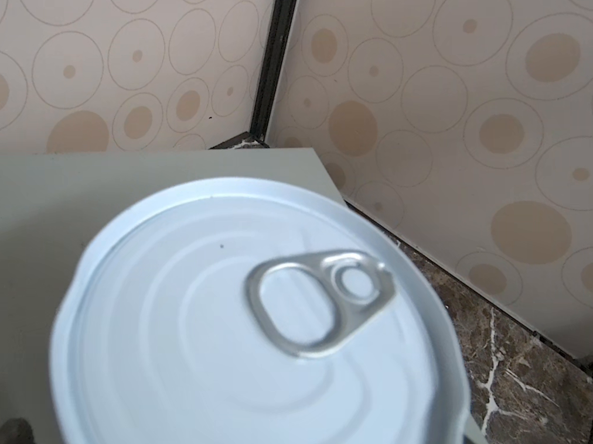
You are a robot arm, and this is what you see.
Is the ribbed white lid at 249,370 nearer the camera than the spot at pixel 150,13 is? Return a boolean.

True

